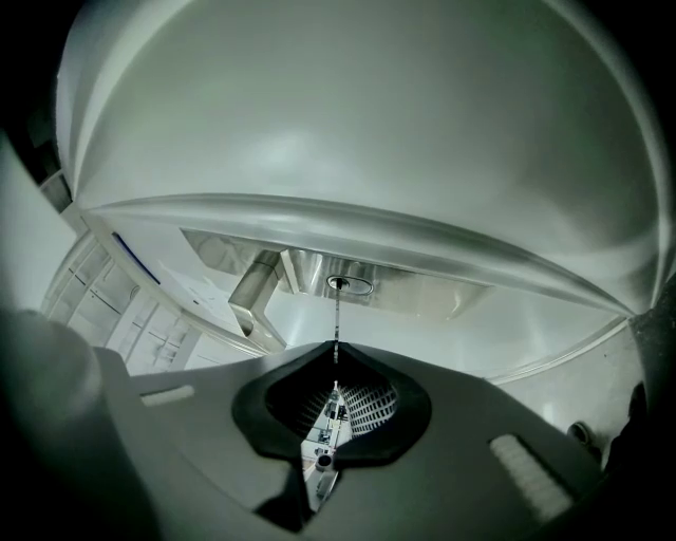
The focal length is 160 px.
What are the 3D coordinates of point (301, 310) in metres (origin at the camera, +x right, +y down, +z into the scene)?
(-0.053, 0.065, 0.231)

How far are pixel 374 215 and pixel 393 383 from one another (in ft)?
0.227

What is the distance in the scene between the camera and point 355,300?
15.3 cm

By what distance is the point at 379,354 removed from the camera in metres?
0.085

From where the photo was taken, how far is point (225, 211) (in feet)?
0.226

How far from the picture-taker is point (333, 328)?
257mm

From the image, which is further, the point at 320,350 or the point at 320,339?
the point at 320,339

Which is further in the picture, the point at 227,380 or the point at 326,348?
the point at 326,348

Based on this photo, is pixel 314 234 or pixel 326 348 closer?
pixel 314 234

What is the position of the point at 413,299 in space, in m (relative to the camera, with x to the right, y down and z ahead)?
(0.068, 0.029, 0.133)

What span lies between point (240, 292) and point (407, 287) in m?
0.131

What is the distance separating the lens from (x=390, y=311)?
0.523 ft

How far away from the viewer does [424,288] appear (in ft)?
0.386

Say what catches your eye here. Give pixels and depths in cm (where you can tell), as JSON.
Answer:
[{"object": "small key", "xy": [336, 328]}, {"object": "keyhole", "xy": [341, 282], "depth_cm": 13.2}]

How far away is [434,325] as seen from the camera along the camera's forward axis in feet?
0.559

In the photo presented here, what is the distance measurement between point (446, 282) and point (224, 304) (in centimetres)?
44.2

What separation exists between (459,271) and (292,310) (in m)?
0.227

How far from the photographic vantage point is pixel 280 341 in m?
0.192
